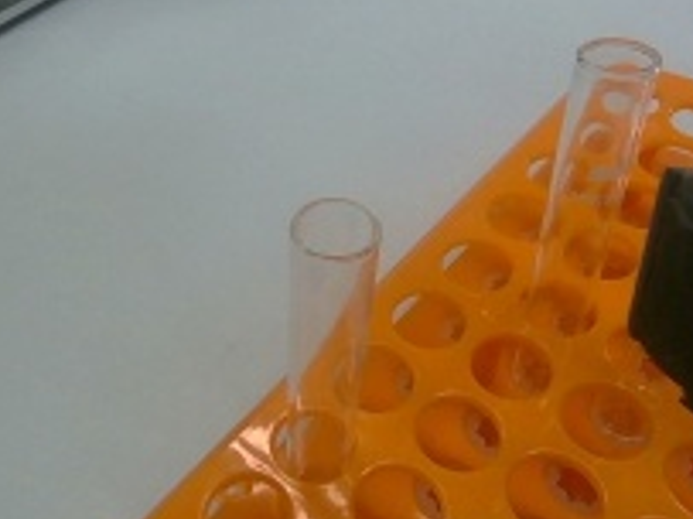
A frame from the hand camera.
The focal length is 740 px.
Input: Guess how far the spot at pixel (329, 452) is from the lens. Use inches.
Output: 6.4 in
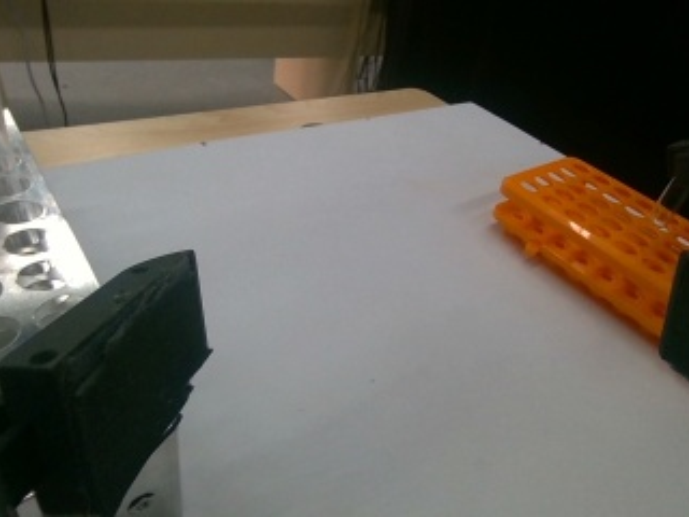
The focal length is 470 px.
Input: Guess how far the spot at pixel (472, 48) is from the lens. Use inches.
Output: 54.7 in
